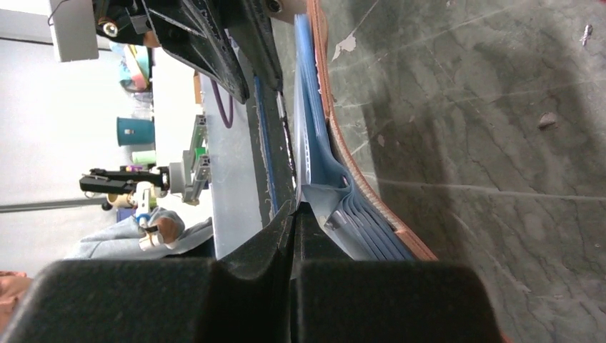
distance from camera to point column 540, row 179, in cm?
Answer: 11.7 centimetres
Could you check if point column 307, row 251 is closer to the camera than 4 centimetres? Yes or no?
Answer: No
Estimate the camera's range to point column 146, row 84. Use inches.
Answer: 110.4 inches
